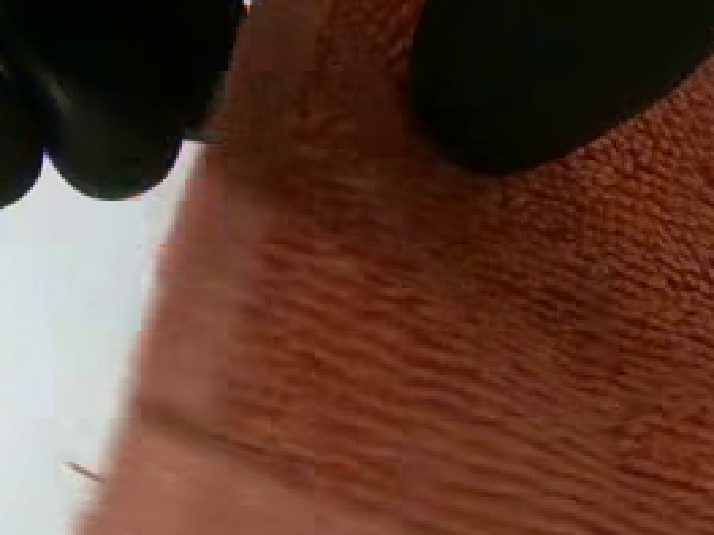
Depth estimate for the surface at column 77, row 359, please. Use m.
0.37 m
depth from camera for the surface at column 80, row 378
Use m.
0.37 m
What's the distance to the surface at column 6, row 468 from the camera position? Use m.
0.38 m
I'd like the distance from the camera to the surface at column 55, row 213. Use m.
0.38 m
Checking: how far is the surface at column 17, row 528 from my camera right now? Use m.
0.38 m
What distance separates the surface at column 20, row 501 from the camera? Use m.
0.38 m
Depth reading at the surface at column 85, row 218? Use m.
0.37 m
